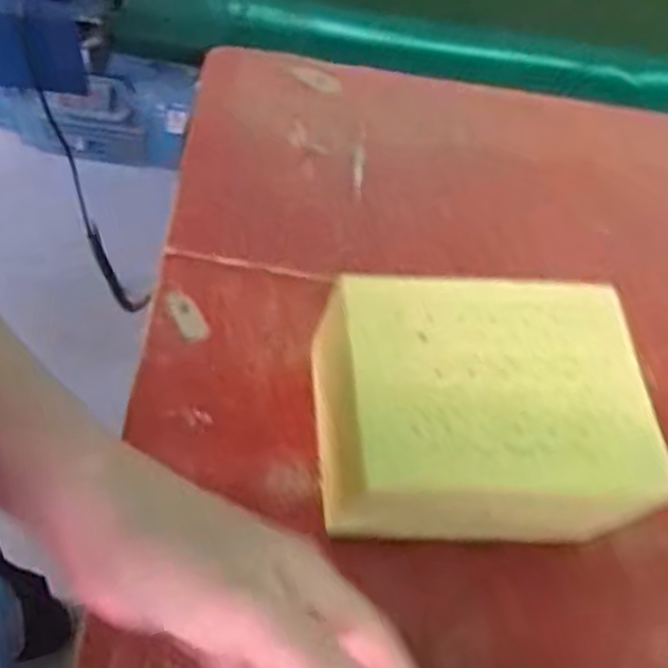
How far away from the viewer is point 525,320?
464mm

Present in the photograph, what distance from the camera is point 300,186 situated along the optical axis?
23.81 inches

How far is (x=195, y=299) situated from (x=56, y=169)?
1101 millimetres

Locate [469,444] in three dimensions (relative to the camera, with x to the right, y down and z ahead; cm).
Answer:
(6.5, 5.2, 43.0)

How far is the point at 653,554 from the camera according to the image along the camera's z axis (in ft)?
1.786

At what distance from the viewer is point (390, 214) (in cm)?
60.9

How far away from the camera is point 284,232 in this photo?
0.583 m

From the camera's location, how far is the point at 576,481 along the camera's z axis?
435 millimetres

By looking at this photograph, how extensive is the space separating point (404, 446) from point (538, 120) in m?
0.390

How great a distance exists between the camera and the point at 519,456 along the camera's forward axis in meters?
0.433

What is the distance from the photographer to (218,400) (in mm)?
527

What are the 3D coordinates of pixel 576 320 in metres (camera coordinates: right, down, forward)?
(0.131, -0.012, 0.467)

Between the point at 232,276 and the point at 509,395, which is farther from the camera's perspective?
the point at 232,276

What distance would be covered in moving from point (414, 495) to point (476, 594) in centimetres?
10.8

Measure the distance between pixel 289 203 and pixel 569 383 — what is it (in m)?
0.244

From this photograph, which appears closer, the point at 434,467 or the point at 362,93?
the point at 434,467

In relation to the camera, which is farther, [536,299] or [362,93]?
[362,93]

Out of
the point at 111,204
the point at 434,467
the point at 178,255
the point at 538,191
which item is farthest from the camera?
the point at 111,204

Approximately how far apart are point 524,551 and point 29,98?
101.4cm

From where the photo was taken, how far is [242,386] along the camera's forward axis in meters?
0.534

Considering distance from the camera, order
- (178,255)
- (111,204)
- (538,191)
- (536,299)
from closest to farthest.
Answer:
(536,299)
(178,255)
(538,191)
(111,204)

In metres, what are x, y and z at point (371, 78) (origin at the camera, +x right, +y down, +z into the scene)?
(0.032, -0.224, 0.672)

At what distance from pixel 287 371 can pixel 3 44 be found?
411 millimetres
